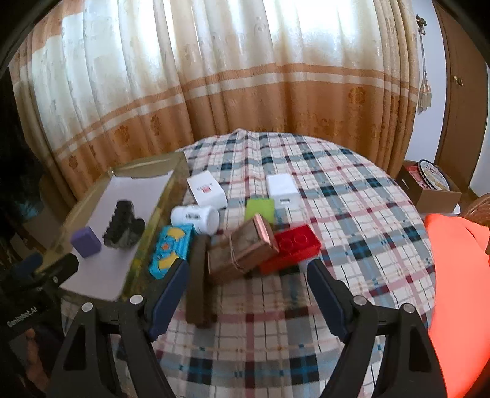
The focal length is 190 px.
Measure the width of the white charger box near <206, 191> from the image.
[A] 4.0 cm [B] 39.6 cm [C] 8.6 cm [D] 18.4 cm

[A]

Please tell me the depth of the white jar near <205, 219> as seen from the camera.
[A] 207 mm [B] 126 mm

[A]

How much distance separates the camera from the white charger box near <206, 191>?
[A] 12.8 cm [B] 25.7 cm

[B]

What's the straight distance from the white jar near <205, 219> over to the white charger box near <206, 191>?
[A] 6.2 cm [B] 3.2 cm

[A]

